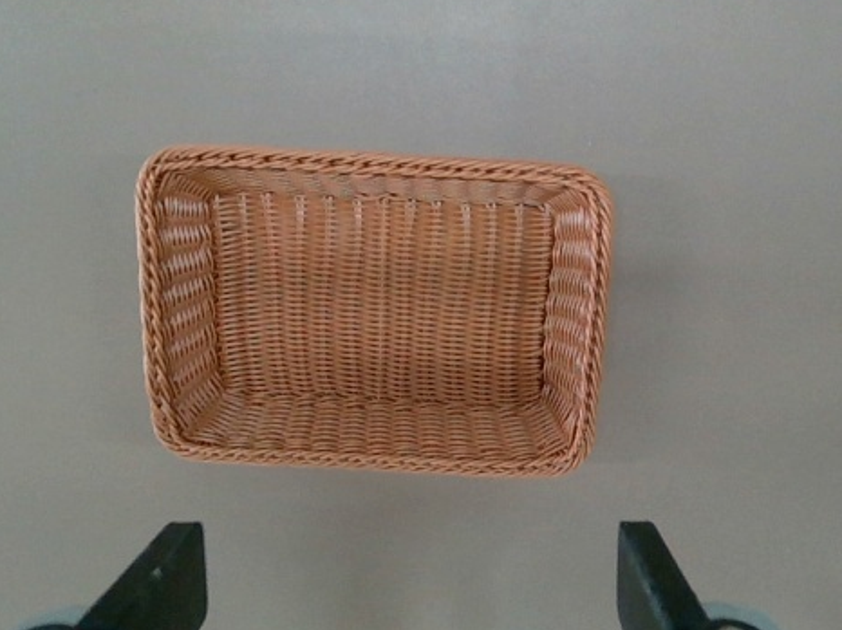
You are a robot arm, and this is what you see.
the brown wicker basket near (385,311) distance along gripper axis: 418 mm.
the brown wicker basket near (385,311) L-R distance from jaws: 50 mm to the left.
